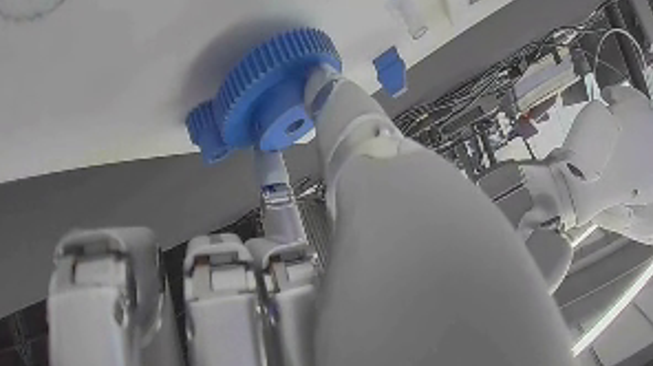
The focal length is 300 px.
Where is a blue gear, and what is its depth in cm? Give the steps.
Pixel: (261, 102)
Edges: (208, 162), (330, 40)
Span in pixels = sqrt((330 - 208)**2 + (162 - 40)**2) = 173 px
True span ~ 7.6 cm
Depth = focal length * true span / span in pixels = 300 * 7.6 / 173 = 13.2 cm
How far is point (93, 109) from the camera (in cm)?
8.5
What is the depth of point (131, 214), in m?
0.202
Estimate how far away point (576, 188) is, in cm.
22.1
